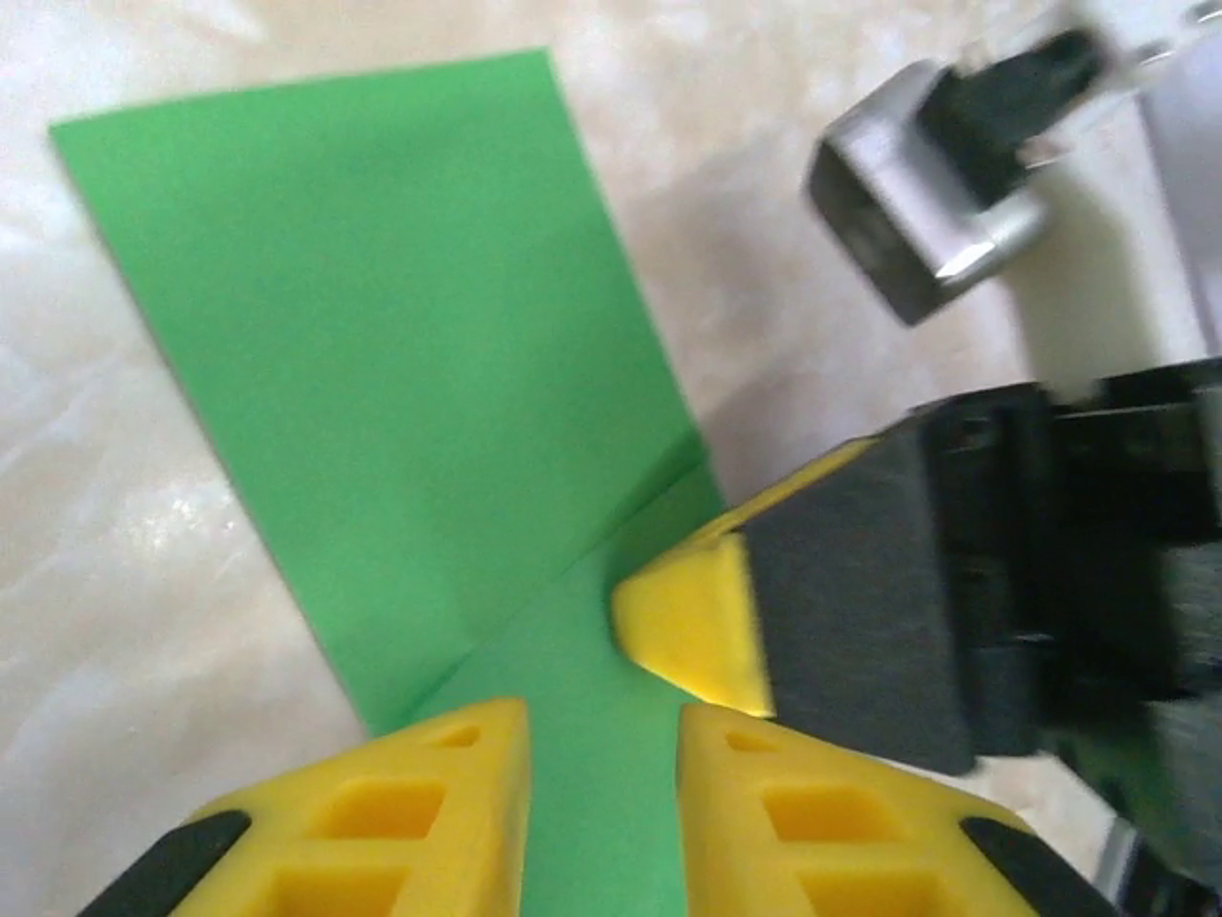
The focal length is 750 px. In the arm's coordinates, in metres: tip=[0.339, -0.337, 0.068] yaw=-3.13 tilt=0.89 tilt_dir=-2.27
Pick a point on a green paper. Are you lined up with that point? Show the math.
Green paper: pixel (375, 268)
Spot straight below the gripper: (422, 694)
Gap right in the image: about -0.015 m
Gap up in the image: about 0.075 m
Image right, in the arm's axes = (cos(yaw), sin(yaw)) = (cos(-3.13), sin(-3.13)) = (-1.000, -0.012)
Image up, in the arm's axes = (-sin(yaw), cos(yaw)) = (0.012, -1.000)
Move = gap right * image right + gap up * image up = -0.015 * (-1.000, -0.012) + 0.075 * (0.012, -1.000) = (0.016, -0.075) m
Goal = tip + move = (0.339, -0.337) + (0.016, -0.075) = (0.355, -0.412) m
Distance to move = sqrt(0.016^2 + (-0.075)^2) = 0.077 m
Lined up (within 0.02 m)? 0.077 >= 0.02, so no
